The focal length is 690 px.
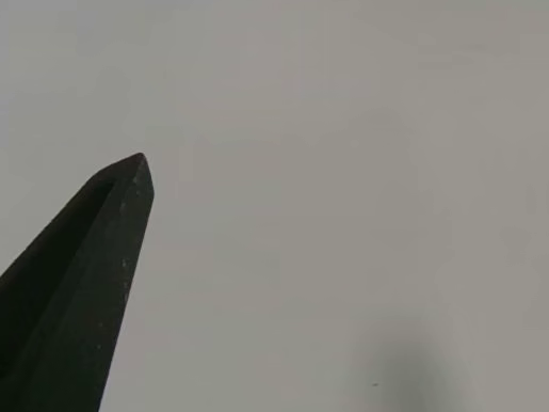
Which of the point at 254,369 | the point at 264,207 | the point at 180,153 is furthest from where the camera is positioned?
the point at 180,153

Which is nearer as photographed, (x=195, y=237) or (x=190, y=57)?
(x=195, y=237)

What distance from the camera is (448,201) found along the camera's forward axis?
0.238 m

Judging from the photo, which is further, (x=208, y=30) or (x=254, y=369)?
(x=208, y=30)

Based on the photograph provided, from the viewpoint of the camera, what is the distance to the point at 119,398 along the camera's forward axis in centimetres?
20.0

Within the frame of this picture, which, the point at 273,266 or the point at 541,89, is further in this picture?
the point at 541,89

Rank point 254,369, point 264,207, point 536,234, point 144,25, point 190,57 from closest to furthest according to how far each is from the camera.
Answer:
point 254,369 → point 536,234 → point 264,207 → point 190,57 → point 144,25

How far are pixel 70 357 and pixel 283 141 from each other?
0.625 feet

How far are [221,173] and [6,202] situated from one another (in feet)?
0.257

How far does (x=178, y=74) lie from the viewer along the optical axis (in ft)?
1.011

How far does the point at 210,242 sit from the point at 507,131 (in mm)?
122

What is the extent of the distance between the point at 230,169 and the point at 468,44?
12.6 cm

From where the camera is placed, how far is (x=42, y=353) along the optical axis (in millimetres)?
79

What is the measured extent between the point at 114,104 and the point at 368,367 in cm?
16.4

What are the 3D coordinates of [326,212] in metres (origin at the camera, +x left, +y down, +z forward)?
(-0.019, 0.002, 0.241)

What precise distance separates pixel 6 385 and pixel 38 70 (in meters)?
0.270

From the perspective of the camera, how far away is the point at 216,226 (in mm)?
242

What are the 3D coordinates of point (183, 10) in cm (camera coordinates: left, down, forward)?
(4.4, -9.7, 34.6)

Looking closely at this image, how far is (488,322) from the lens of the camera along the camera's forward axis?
0.663 ft

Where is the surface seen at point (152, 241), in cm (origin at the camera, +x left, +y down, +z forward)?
(4.0, 1.2, 24.0)

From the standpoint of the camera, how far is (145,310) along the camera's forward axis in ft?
0.726

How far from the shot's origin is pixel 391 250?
226mm

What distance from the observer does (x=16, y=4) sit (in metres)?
0.366
